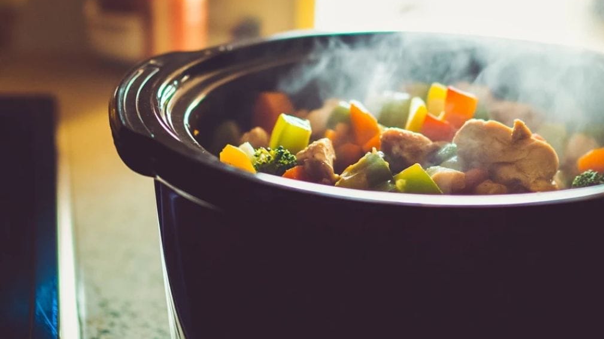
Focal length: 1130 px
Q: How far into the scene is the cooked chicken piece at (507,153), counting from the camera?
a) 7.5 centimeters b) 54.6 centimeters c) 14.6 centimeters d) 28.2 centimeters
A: b
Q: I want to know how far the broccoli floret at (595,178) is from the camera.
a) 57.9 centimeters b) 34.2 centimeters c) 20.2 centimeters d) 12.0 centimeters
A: a
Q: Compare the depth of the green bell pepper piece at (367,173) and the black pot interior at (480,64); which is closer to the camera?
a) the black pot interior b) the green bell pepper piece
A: b
